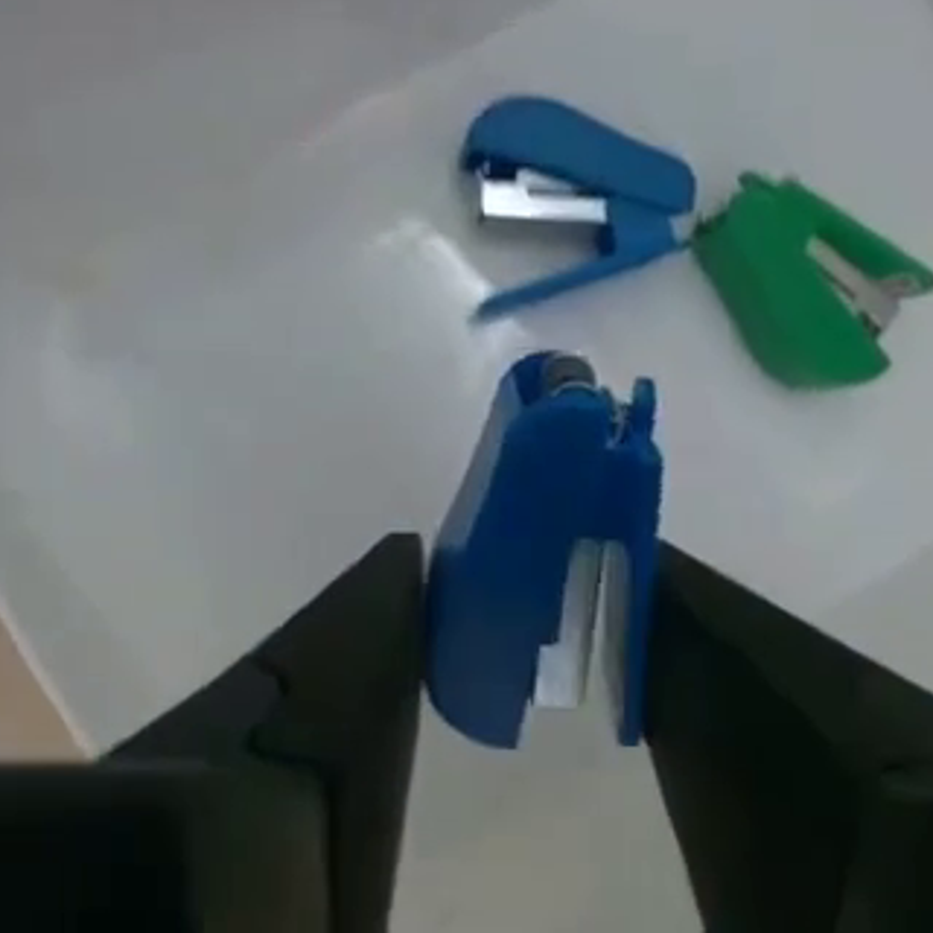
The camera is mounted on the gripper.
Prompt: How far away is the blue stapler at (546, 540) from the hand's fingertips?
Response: approximately 17 mm

